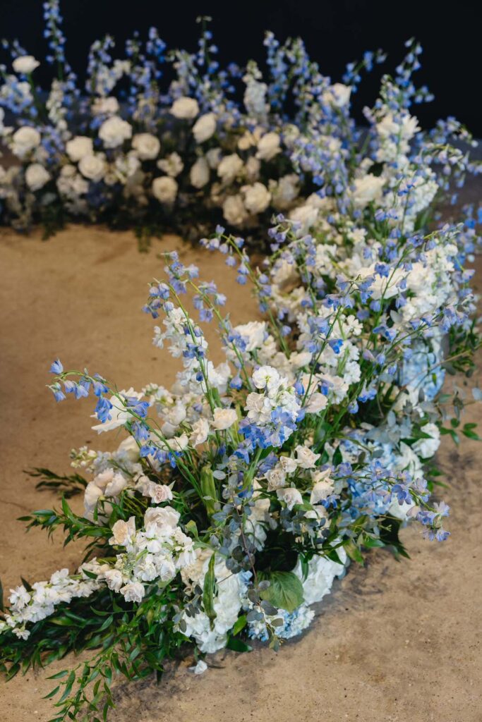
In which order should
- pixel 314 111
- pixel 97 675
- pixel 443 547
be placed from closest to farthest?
pixel 97 675 < pixel 443 547 < pixel 314 111

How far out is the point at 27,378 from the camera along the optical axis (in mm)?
3146

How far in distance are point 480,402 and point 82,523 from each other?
57.6 inches

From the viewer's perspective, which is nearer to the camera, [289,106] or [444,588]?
[444,588]

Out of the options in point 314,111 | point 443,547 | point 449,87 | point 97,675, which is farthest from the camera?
point 449,87

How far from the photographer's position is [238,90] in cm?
550

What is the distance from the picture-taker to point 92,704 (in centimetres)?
190

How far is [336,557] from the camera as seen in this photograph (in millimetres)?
2143

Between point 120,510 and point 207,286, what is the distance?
1.88ft

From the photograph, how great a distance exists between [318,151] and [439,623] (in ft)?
5.42

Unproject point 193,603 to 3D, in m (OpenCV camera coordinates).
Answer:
(-0.11, 0.55, 2.00)

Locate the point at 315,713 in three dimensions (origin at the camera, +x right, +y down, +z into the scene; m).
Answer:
(0.17, 0.80, 2.00)

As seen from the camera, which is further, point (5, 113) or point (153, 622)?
point (5, 113)

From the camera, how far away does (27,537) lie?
2492 mm

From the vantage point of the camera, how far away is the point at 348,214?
3.07 meters

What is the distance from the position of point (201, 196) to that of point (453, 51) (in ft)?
6.12

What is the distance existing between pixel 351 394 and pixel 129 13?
361 cm

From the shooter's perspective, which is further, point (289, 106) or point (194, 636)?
point (289, 106)

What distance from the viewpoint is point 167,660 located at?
2.12 meters

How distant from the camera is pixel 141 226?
161 inches

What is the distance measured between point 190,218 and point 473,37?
203cm

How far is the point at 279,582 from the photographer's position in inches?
81.7

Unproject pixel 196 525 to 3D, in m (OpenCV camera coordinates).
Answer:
(-0.11, 0.40, 2.14)
